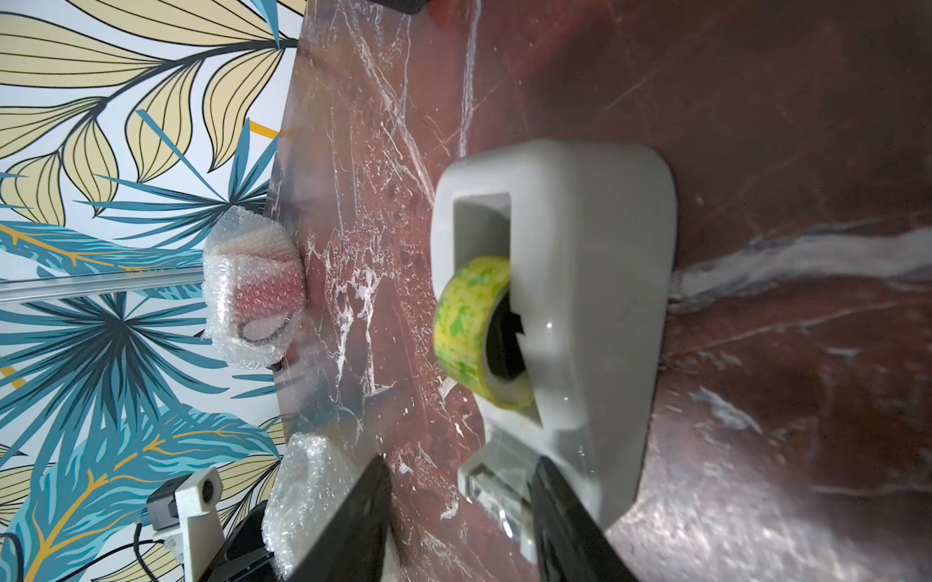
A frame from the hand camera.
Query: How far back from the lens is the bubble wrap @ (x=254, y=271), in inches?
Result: 14.7 in
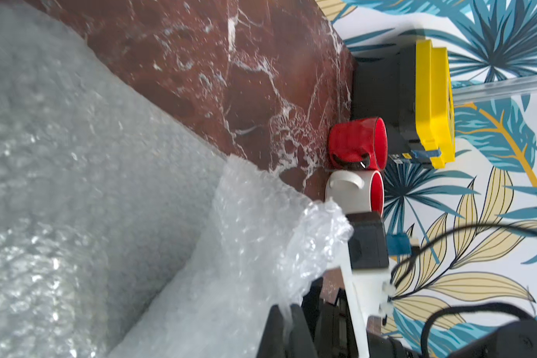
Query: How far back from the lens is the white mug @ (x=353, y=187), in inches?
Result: 16.7 in
